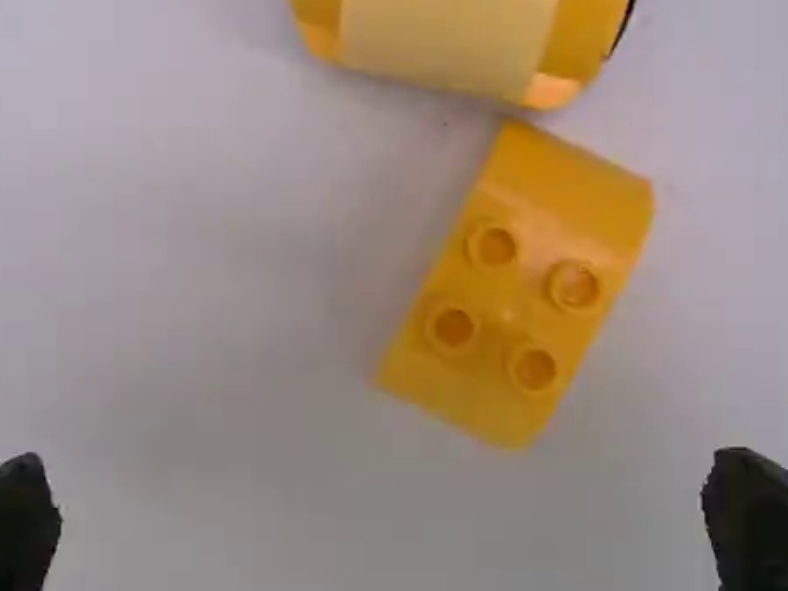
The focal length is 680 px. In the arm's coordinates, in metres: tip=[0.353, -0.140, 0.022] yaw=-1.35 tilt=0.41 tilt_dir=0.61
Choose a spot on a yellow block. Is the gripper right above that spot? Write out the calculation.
Yellow block: at (531, 270)
Going straight down, the gripper lands at: (415, 396)
Offset right in the picture ≈ 0.022 m
Offset up in the picture ≈ 0.027 m
Picture right, in the arm's axes = (cos(yaw), sin(yaw)) = (cos(-1.35), sin(-1.35)) = (0.219, -0.976)
Picture up, in the arm's axes = (-sin(yaw), cos(yaw)) = (0.976, 0.219)
Move = offset right × picture right + offset up × picture up = 0.022 × (0.219, -0.976) + 0.027 × (0.976, 0.219) = (0.031, -0.016) m
Goal = tip + move = (0.353, -0.140) + (0.031, -0.016) = (0.384, -0.156) m
Distance to move = √(0.031² + (-0.016)²) = 0.035 m
Lined up (within 0.02 m)? 0.035 ≥ 0.02, so no
